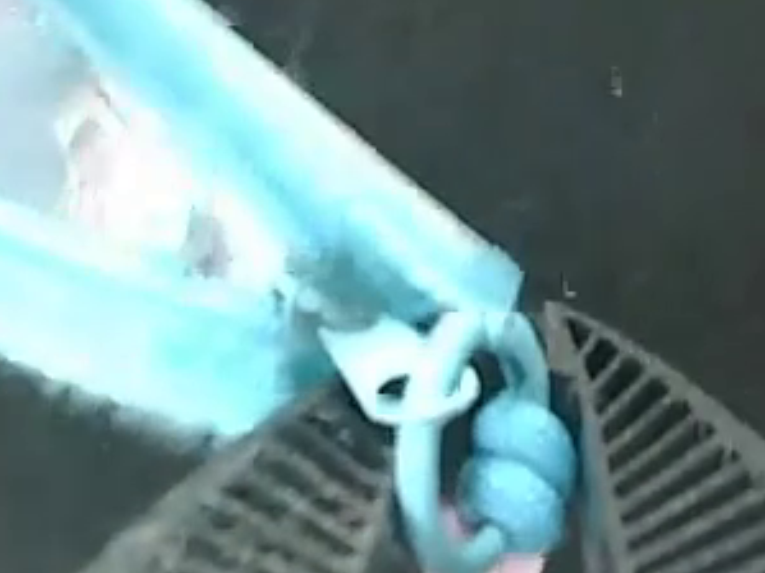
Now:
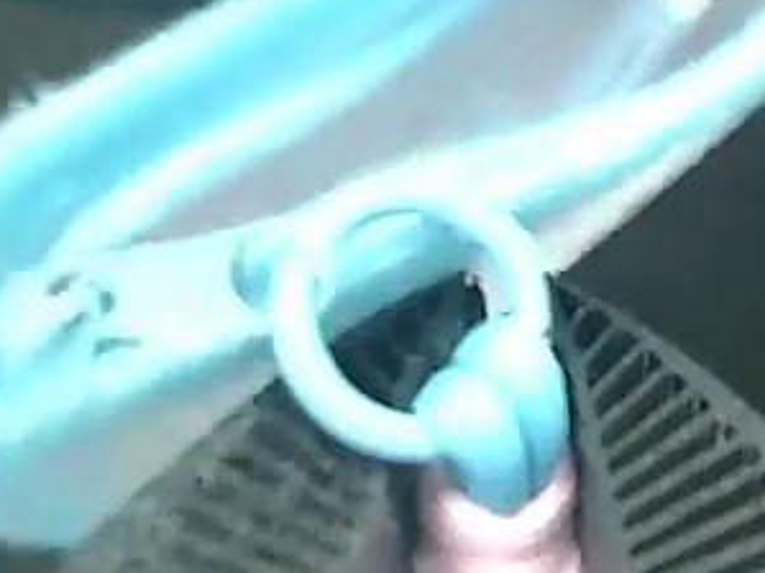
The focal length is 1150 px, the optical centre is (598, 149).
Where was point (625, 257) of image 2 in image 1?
hidden
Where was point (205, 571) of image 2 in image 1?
on the gripper
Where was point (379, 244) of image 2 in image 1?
moved
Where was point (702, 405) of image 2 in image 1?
on the gripper
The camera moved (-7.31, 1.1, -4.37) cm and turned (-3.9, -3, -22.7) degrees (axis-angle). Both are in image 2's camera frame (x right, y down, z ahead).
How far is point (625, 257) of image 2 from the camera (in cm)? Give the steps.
Same point in image 1: hidden, so can't triangulate
Depth ~ 31.7 cm
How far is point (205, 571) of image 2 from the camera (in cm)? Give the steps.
Same point in image 1: it moves with the camera, so can't triangulate
Depth ~ 8.9 cm
